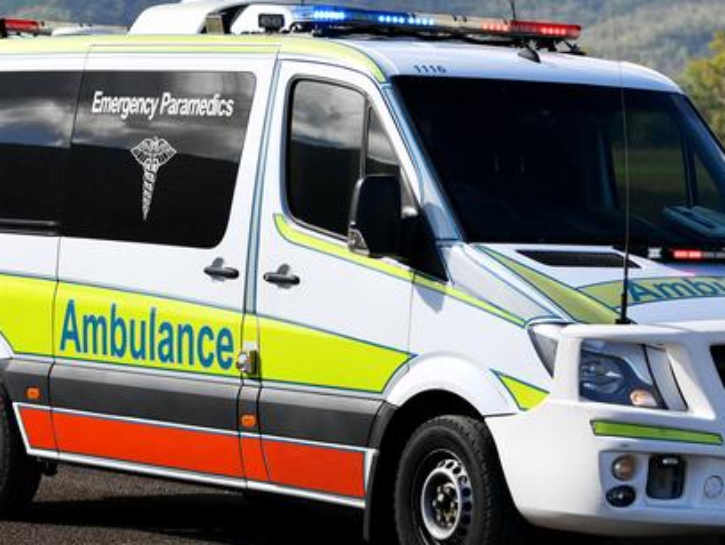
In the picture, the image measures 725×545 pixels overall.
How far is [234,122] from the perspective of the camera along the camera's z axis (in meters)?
10.0

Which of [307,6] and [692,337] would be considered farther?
[307,6]

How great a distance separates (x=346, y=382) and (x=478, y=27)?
6.61 ft

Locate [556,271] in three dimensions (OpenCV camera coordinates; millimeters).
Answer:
(730, -3, 8887)

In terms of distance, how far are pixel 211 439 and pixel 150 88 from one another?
5.34 feet

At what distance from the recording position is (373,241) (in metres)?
9.11

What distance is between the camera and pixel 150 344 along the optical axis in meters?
10.2

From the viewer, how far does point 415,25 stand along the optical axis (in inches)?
408

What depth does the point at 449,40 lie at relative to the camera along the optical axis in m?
10.5

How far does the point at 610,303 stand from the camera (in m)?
8.66

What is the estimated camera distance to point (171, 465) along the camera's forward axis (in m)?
10.1

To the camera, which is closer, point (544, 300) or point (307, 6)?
point (544, 300)

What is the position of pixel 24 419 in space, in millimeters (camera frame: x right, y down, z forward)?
(-1549, 672, 10861)

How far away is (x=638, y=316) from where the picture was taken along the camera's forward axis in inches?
339

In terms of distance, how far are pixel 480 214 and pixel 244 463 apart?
1.50m

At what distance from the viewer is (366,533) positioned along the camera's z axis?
923 cm

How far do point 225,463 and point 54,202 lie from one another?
5.54 ft

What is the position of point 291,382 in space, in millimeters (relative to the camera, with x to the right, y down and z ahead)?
(-288, 443, 9587)

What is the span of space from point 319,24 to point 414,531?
2.35 m

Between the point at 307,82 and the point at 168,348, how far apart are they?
1294 mm
